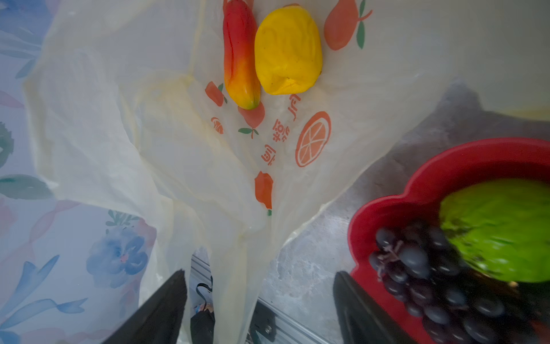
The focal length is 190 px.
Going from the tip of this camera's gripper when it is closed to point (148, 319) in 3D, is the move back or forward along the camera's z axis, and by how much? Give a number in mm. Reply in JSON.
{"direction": "back", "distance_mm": 30}

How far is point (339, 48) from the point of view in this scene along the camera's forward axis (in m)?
0.20

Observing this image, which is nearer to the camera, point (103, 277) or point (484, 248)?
point (484, 248)

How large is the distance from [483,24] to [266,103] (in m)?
0.21

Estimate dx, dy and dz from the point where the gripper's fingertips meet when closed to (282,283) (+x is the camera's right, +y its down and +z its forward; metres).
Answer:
(0.043, 0.142, 0.261)

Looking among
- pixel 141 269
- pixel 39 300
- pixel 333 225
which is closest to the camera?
pixel 333 225

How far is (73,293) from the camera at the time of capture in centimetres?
45.5

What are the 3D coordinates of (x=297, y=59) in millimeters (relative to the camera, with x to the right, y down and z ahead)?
(35, -101, 184)

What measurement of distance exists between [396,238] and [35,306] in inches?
26.54

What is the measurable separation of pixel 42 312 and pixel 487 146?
2.450 feet

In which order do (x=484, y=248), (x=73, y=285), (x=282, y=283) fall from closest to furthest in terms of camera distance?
(x=484, y=248)
(x=282, y=283)
(x=73, y=285)

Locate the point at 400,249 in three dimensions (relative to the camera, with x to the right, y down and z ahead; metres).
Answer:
(0.113, 0.058, 0.154)

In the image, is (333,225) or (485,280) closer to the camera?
(485,280)

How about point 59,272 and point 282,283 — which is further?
point 59,272

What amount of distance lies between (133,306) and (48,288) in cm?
21.5

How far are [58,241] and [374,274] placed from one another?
61.4cm

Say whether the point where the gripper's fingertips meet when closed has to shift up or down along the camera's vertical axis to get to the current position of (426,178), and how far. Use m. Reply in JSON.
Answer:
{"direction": "up", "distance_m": 0.046}

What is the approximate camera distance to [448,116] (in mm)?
169

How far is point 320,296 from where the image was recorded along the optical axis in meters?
0.31

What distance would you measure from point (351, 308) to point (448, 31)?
0.21m

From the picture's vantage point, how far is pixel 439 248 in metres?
0.16

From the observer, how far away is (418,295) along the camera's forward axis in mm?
163

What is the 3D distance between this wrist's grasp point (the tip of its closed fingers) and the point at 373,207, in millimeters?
140

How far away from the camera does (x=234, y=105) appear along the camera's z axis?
1.050ft

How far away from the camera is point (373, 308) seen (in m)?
0.07

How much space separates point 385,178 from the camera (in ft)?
0.69

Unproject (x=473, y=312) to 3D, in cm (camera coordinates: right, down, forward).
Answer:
(16.9, 10.3, 15.3)
